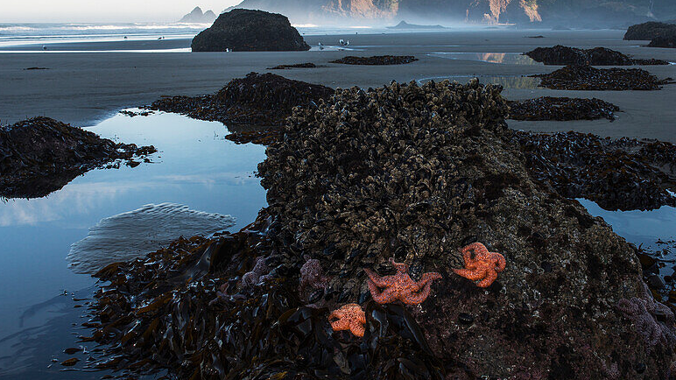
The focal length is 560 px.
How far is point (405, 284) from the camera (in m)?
2.71
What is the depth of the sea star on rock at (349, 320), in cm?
267.2
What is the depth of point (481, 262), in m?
2.75
